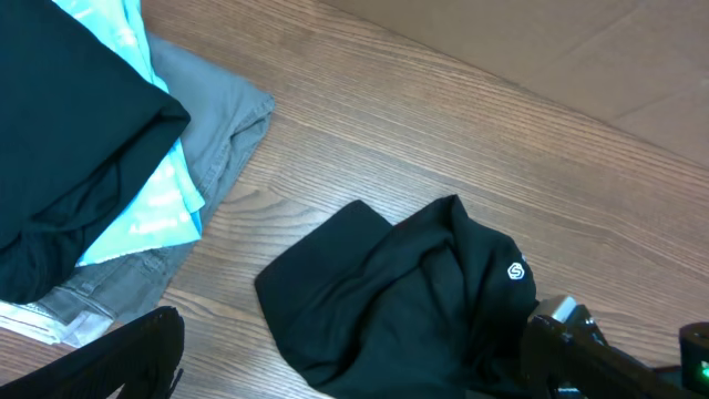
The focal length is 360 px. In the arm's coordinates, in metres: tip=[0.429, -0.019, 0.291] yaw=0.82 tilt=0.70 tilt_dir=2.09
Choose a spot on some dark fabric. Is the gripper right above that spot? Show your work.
Dark fabric: pixel (397, 306)
Going straight down, the gripper lands at: (287, 289)
Gap right in the image ≈ 0.114 m
Gap up in the image ≈ -0.017 m
Image right, in the arm's axes = (cos(yaw), sin(yaw)) = (cos(0.82), sin(0.82)) = (0.682, 0.731)
Image up, in the arm's axes = (-sin(yaw), cos(yaw)) = (-0.731, 0.682)
Move = gap right × image right + gap up × image up = 0.114 × (0.682, 0.731) + (-0.017) × (-0.731, 0.682) = (0.090, 0.072) m
Target = tip + move = (0.429, -0.019) + (0.090, 0.072) = (0.519, 0.053) m
Distance to move = √(0.090² + 0.072²) = 0.115 m
Lined up (within 0.02 m)? 0.115 ≥ 0.02, so no
